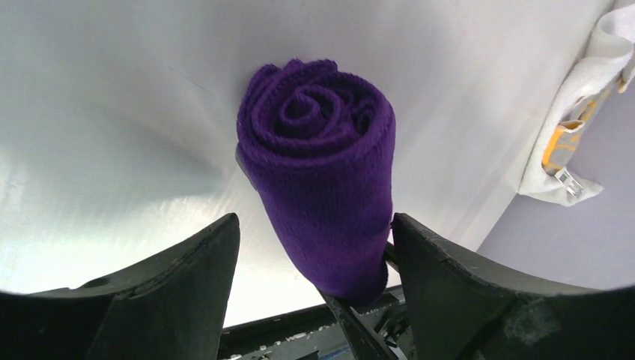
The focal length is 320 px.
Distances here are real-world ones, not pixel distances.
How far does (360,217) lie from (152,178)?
86mm

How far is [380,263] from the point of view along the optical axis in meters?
0.176

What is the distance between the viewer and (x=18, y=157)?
0.326ft

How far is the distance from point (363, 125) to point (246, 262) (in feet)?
0.422

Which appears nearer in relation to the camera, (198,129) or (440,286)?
(440,286)

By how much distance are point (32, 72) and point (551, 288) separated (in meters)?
0.142

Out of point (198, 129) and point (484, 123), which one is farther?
point (484, 123)

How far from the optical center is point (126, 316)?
0.062 meters

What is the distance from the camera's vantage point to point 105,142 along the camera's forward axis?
113 millimetres

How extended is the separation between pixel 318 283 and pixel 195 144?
0.091 metres

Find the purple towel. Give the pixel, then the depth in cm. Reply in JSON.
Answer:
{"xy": [318, 172], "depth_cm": 10.3}

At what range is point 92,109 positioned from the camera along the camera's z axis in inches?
4.17

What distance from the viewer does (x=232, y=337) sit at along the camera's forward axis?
0.244m

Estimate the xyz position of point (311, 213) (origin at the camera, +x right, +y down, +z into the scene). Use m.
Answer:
(-0.003, 0.011, 0.115)

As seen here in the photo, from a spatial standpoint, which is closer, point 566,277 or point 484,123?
point 484,123

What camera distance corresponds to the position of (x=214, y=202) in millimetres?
160

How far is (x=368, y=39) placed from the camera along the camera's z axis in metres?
0.173

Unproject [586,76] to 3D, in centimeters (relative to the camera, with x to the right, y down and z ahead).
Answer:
(38.4, -15.1, 45.7)
